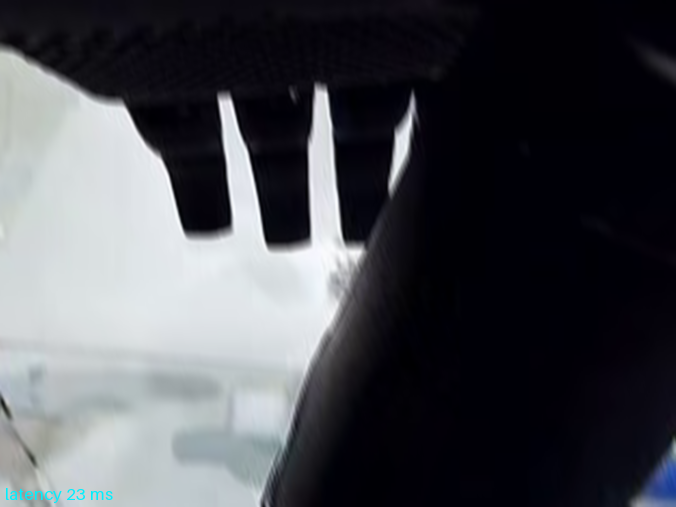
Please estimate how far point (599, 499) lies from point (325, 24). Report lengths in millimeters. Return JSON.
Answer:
{"answer_mm": 50}
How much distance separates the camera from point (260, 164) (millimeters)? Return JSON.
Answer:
{"answer_mm": 142}
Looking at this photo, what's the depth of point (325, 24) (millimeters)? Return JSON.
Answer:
{"answer_mm": 65}
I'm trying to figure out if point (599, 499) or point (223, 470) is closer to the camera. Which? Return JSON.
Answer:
{"answer": "point (599, 499)"}
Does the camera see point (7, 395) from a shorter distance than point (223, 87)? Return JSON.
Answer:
{"answer": false}
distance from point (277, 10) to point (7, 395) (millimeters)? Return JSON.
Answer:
{"answer_mm": 209}
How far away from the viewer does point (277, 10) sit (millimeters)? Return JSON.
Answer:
{"answer_mm": 61}
